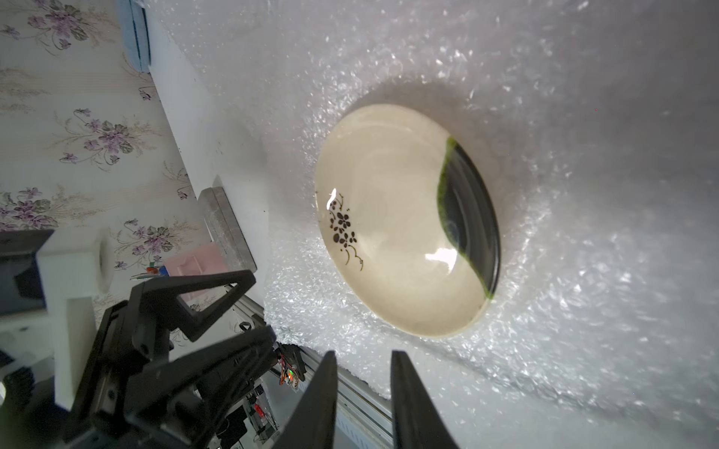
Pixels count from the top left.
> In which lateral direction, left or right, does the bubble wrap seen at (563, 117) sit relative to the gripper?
right
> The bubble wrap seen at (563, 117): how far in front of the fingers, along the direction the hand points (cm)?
5.1 cm
